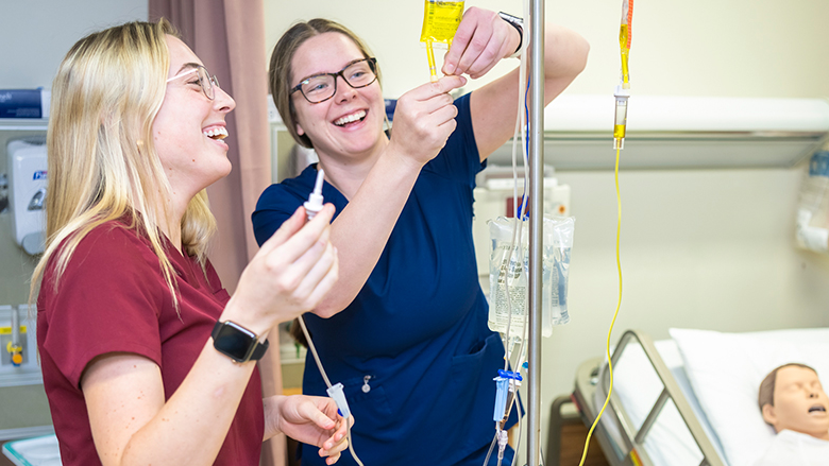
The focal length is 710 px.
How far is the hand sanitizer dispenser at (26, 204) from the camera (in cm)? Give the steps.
Edge pixels: (28, 140), (28, 253)
Physical size ≈ 30.7 cm
Size in the image = 253 - 140 = 113 px
Depth = focal length × physical size / size in the image = 710 × 30.7 / 113 = 192.9 cm
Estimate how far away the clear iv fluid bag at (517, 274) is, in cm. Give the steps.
Edge pixels: (545, 215), (544, 336)
Physical size ≈ 20.7 cm
Size in the image = √((545 - 544)² + (336 - 215)²) = 121 px
Depth = focal length × physical size / size in the image = 710 × 20.7 / 121 = 121.5 cm
